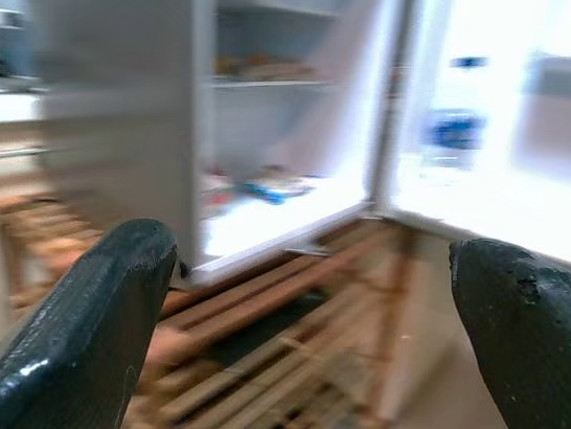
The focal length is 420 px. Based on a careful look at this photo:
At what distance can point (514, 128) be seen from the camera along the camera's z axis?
1.997 ft

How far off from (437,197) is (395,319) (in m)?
0.33

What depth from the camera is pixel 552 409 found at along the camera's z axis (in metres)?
0.07

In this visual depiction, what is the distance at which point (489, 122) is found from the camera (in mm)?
612

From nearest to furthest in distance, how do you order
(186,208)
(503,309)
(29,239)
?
(503,309) → (186,208) → (29,239)

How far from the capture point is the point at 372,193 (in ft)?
2.34

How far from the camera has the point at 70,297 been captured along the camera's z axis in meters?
0.06

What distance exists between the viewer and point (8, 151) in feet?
2.29

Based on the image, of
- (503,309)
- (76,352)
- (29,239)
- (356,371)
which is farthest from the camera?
(356,371)

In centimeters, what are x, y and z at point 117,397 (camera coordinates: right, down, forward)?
(-2.9, 3.1, 7.3)

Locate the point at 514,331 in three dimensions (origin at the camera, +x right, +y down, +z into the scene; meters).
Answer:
(0.041, 0.021, 0.077)

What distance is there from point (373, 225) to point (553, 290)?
641 mm

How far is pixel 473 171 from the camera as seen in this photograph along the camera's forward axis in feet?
2.07

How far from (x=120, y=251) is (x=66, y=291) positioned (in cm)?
1.3

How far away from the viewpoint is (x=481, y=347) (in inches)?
3.50

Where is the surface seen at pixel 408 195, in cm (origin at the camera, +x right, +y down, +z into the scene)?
(18.9, -3.0, 66.0)

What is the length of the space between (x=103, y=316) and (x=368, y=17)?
0.67 meters

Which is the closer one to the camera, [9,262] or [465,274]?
[465,274]

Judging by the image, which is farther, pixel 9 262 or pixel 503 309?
pixel 9 262

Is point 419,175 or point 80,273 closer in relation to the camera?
point 80,273

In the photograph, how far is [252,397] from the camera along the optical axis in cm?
62.5

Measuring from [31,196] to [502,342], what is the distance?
0.81 metres
